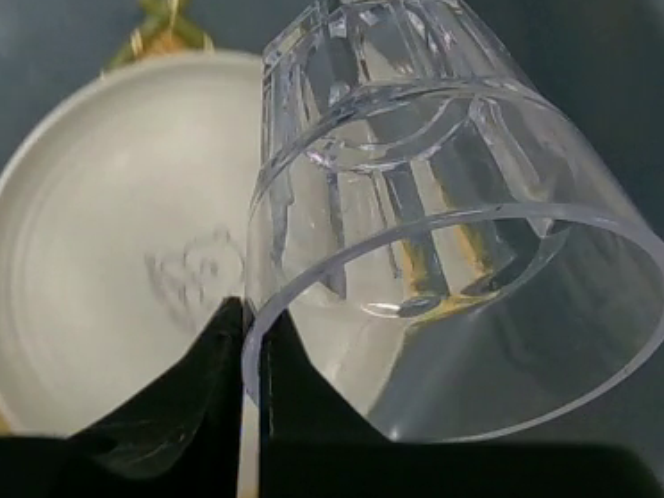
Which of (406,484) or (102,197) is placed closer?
(406,484)

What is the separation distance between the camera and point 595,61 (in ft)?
1.00

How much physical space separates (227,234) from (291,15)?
117mm

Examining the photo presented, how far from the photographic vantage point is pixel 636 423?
12.81 inches

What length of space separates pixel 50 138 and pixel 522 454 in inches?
10.73

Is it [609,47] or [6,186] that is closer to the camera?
[6,186]

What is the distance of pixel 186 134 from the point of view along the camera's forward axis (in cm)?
30.7

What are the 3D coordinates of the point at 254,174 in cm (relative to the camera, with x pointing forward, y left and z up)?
(32.6, 3.7, 3.5)

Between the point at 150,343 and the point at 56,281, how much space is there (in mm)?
52

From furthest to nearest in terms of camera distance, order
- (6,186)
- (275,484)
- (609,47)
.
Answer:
(609,47) > (6,186) > (275,484)

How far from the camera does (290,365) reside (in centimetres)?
10.6

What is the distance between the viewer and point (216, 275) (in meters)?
0.33

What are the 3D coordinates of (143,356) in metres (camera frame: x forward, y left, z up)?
(0.314, 0.086, -0.048)

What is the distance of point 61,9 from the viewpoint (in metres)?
0.30

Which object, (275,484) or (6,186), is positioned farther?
(6,186)

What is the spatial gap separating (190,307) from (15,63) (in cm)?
13.3

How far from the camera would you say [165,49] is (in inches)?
12.29

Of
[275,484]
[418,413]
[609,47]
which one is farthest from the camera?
[418,413]

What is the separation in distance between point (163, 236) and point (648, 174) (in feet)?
0.75

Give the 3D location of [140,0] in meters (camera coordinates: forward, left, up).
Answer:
(0.313, 0.088, 0.114)

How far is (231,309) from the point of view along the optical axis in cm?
13.8

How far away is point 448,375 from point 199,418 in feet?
1.08

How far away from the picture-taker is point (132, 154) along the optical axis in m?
0.30
